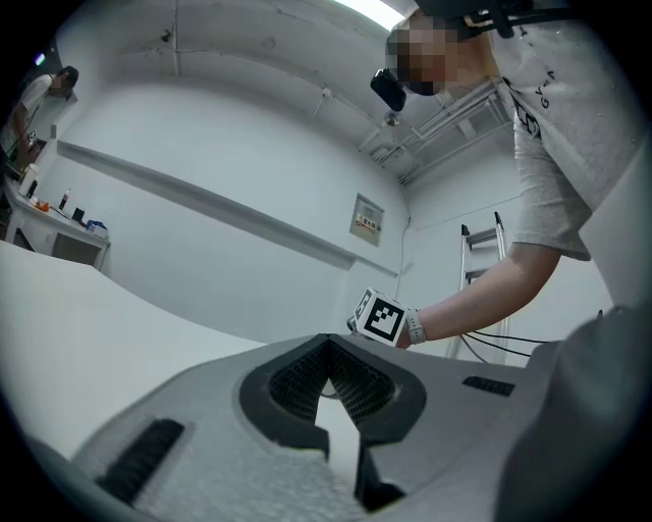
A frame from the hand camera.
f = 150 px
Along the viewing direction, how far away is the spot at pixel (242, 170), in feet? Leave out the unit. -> 4.0
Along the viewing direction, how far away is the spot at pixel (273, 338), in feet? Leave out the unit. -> 4.3
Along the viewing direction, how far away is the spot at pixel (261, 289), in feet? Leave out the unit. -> 4.4
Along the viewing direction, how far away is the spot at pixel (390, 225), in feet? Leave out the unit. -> 6.7
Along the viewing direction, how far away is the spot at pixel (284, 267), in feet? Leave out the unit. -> 4.8
